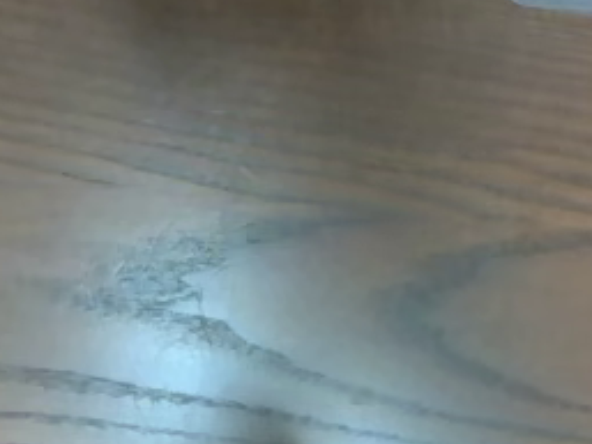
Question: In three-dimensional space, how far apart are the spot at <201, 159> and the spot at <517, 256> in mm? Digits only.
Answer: 120

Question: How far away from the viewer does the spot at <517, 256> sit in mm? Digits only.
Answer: 273

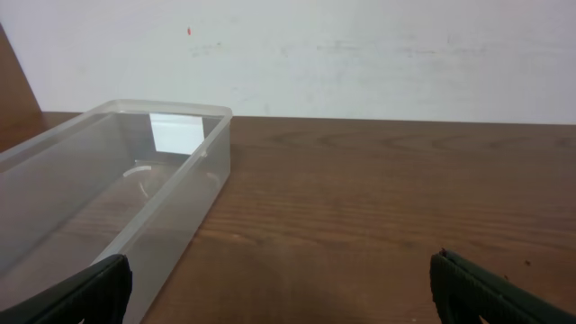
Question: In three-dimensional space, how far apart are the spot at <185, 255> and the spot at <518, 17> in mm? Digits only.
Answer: 643

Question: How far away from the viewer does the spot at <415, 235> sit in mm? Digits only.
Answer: 334

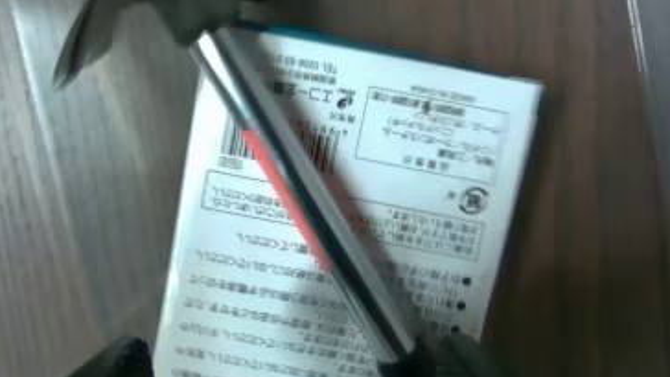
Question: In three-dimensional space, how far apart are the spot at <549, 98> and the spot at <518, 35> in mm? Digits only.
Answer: 19

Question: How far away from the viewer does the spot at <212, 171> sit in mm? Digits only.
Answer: 137

